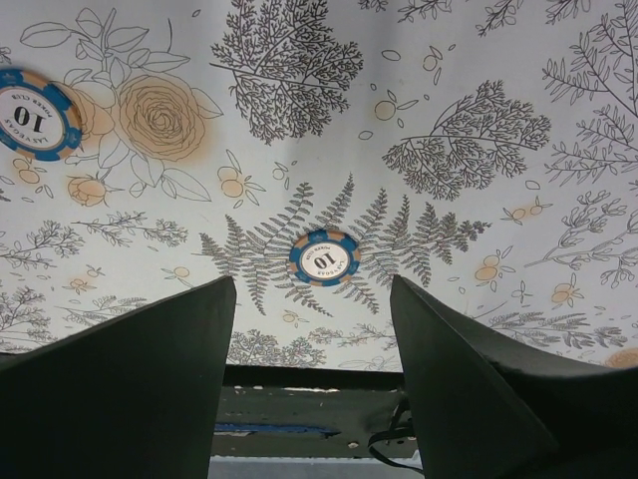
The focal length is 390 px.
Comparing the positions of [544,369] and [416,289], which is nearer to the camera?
[544,369]

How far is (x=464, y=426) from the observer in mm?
80

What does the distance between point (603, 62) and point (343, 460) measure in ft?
1.226

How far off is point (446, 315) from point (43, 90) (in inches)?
7.02

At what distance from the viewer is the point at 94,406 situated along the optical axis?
5.9cm

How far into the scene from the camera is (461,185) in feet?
0.641

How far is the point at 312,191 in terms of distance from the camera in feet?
0.641

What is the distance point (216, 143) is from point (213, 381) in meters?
0.108

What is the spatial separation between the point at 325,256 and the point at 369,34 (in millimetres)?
113

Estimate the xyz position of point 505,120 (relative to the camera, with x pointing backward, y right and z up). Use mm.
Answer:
(-175, 85, 54)

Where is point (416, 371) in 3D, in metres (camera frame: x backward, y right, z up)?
(-0.116, 0.030, -0.039)

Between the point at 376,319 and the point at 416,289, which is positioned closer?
the point at 416,289

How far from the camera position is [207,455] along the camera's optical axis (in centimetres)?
11.5

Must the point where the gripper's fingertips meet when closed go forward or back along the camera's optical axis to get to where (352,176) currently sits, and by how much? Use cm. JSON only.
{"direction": "forward", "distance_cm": 4.2}

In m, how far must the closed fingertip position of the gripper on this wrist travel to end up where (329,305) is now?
0.101

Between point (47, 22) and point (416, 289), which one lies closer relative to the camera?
point (416, 289)

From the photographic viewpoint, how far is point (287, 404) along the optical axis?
1.037 ft

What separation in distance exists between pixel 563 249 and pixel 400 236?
0.097m

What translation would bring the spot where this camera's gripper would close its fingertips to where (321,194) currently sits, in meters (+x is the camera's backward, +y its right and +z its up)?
(-0.047, 0.004, 0.041)

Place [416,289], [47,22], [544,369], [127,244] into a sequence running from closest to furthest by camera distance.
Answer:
[544,369] < [416,289] < [47,22] < [127,244]

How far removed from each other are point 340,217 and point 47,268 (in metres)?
0.172

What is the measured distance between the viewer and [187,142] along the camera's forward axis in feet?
0.584

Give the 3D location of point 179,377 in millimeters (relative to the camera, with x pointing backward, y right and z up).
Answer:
(-86, -30, -30)

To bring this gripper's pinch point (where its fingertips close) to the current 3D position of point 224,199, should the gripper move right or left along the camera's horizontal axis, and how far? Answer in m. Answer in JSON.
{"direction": "left", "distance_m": 0.045}

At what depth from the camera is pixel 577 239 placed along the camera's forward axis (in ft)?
0.719

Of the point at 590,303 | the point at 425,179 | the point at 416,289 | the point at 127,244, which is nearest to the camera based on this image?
the point at 416,289

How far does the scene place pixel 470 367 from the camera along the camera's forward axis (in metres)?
0.079
